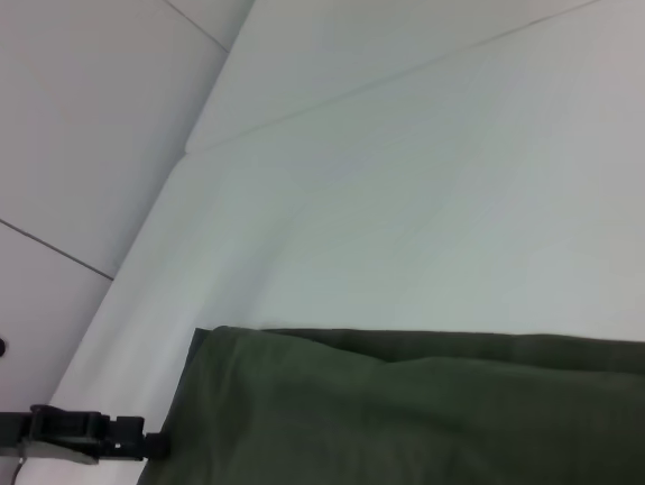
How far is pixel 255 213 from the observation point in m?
0.694

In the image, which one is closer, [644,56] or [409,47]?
[644,56]

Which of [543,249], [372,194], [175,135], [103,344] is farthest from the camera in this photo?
[175,135]

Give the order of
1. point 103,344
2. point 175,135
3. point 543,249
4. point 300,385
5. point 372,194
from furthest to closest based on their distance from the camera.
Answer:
point 175,135
point 103,344
point 372,194
point 300,385
point 543,249

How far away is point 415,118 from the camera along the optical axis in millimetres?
558

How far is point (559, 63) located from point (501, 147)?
0.221ft

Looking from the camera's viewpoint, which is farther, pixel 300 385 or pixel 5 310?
pixel 5 310

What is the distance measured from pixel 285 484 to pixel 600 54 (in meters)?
0.335

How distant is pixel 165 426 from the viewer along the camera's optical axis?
569 millimetres

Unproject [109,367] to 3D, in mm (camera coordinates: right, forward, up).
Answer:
(-244, 780, -144)

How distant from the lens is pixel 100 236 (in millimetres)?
943

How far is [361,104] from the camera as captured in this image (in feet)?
2.103

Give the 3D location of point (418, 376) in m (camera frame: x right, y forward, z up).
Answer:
(0.053, 0.371, -0.073)

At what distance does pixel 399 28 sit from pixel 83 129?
486mm

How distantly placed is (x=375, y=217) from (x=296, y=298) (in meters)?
0.093

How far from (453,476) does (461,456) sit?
0.010m

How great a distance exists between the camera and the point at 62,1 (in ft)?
3.023

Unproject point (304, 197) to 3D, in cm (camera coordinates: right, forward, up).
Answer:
(-1.7, 63.2, 4.2)

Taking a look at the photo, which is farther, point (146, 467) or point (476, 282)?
point (146, 467)

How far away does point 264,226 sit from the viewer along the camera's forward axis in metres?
0.665

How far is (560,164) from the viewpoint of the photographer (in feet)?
1.346

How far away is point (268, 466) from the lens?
44.7 centimetres

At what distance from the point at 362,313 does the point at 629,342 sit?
0.200 meters
